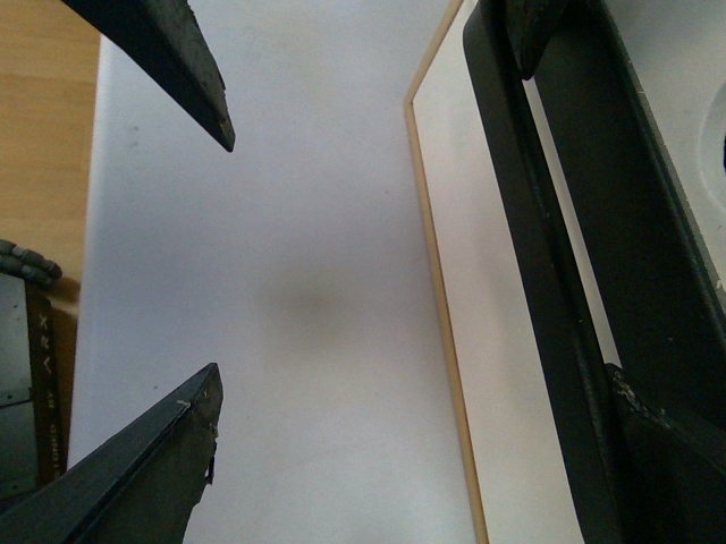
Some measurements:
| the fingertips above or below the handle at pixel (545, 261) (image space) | Below |
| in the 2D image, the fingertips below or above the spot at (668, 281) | Below |
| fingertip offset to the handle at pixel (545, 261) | Right by 0.032 m; up by 0.023 m; forward by 0.013 m |
